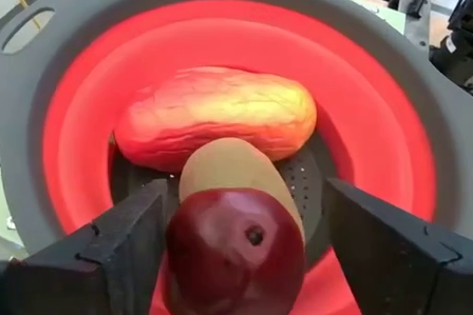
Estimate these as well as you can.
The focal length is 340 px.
Give the depth of the dark red ball near [234, 253] relative to the camera. Answer in cm. Round it. Number only.
Answer:
9
